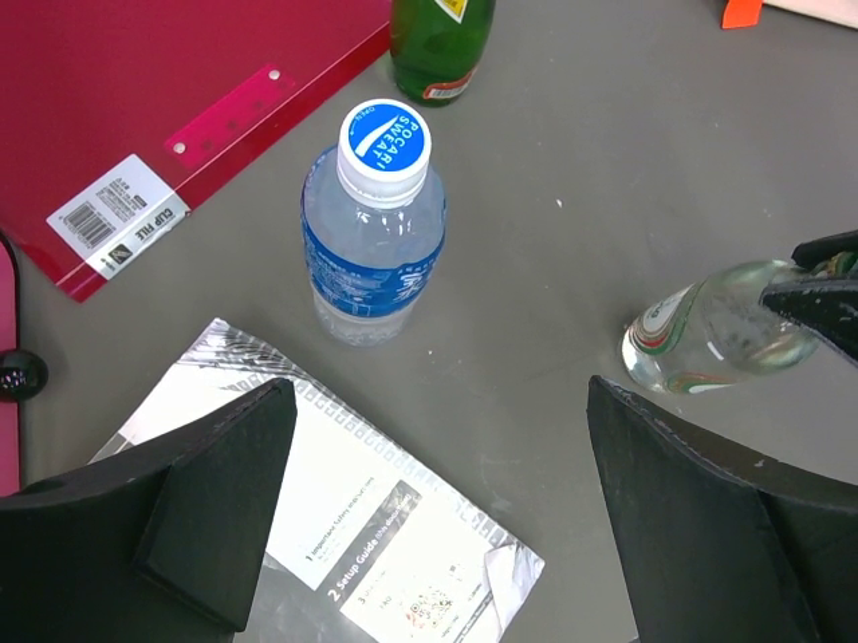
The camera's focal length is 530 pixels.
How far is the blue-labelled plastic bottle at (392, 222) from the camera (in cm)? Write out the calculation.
Physical span ≈ 5.6 cm
Endpoints: (302, 222), (445, 222)
Span in the image = 445 - 302 = 143 px
Depth = focal length · physical span / span in the image = 530 · 5.6 / 143 = 20.8 cm
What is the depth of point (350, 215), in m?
0.19
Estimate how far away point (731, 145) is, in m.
0.44
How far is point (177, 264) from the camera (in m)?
0.35
